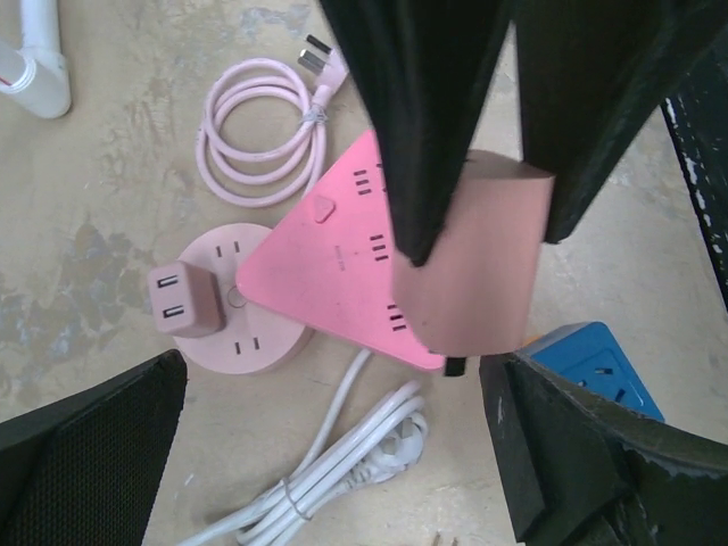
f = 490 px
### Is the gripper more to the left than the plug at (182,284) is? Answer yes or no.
No.

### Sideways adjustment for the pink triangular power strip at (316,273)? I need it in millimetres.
20 millimetres left or so.

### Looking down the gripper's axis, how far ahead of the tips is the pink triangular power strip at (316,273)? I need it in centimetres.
11.1 centimetres more.

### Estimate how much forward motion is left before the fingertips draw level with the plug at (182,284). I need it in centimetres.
About 10.1 centimetres.

